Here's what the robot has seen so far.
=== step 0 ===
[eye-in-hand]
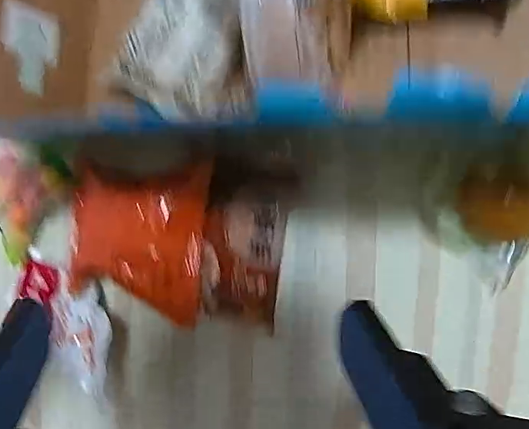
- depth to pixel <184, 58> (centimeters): 23.9
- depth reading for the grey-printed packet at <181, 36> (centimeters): 23.6
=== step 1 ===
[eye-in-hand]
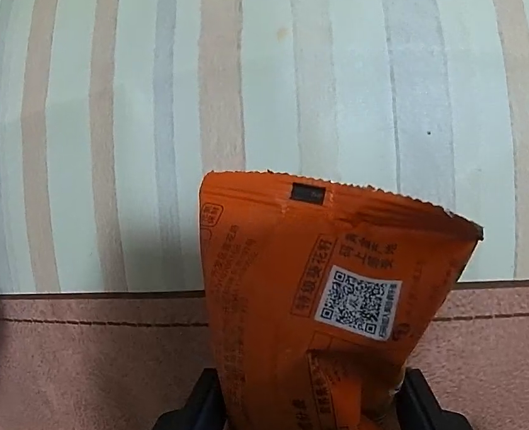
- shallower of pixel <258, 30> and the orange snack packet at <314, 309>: orange snack packet at <314, 309>
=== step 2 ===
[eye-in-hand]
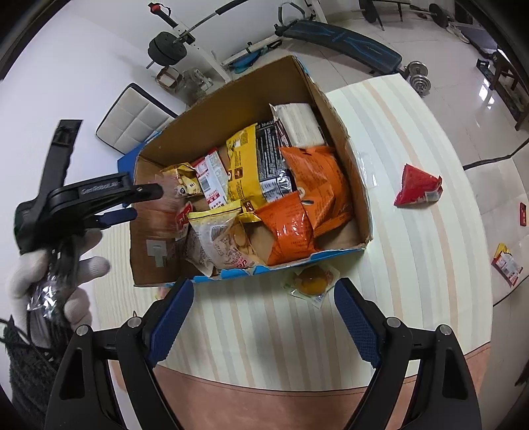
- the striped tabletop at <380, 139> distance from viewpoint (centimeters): 25.6
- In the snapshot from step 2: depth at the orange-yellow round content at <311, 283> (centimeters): 27.3
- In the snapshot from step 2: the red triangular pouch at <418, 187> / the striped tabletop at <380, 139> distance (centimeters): 10.2
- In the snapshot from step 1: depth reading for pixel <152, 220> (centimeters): 13.8
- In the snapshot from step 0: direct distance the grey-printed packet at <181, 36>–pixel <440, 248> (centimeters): 18.3
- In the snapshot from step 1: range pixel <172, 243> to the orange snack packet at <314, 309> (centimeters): 6.8
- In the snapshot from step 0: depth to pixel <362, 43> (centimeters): 24.7
